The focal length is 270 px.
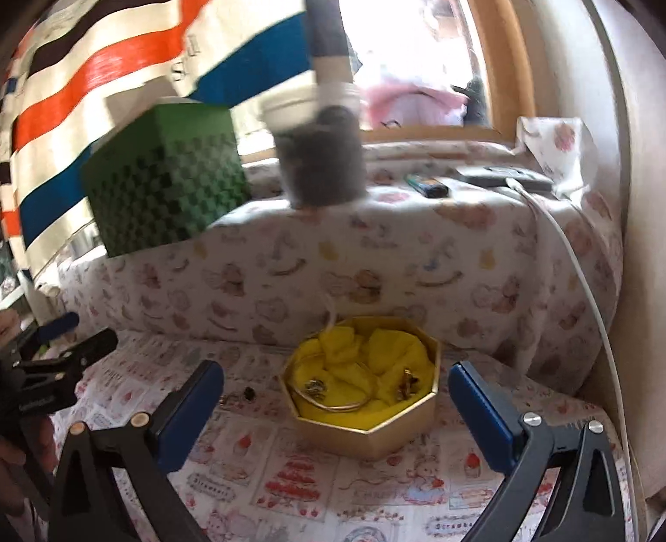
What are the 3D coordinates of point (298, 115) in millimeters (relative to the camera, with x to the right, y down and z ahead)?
(-28, -126, 187)

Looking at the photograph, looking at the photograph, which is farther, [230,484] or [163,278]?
[163,278]

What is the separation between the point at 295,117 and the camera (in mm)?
188

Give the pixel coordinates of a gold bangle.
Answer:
(339, 407)

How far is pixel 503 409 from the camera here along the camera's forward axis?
0.211 ft

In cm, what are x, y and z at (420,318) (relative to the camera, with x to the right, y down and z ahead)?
(8.1, 4.4, 23.5)

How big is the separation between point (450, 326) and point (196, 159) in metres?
0.29

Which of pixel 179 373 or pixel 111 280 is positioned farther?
pixel 111 280

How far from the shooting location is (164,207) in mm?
206

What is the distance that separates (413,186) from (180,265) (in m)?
0.26

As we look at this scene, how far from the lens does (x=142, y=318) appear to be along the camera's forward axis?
329 mm

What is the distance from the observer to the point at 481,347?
232mm

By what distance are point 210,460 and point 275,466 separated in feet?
0.19

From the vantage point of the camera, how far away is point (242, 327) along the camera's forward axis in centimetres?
28.8

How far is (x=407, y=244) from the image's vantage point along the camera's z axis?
7.73 inches

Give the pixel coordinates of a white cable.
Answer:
(578, 270)

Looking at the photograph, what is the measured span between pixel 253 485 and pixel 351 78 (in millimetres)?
339

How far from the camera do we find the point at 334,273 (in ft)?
0.76

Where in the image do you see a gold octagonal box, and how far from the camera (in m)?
(374, 431), 0.132 m
